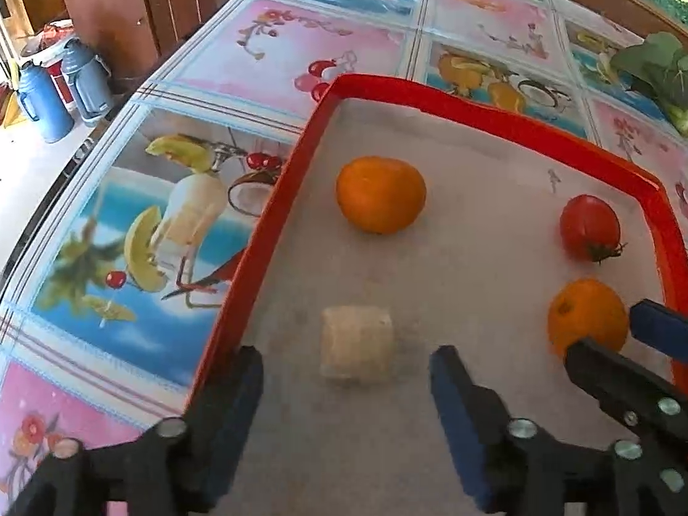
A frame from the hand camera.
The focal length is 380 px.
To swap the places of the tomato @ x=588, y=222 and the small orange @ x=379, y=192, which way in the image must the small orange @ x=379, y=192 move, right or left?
right
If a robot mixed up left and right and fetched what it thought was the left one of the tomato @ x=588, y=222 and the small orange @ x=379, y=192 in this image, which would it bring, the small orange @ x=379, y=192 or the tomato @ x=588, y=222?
the tomato
